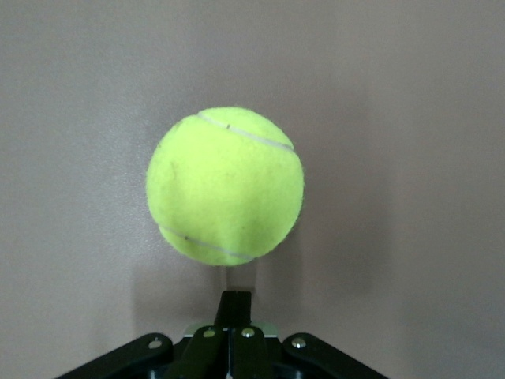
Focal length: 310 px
Would a 3 centimetres slot accommodate the tennis ball at column 225, row 178 widthwise?
No
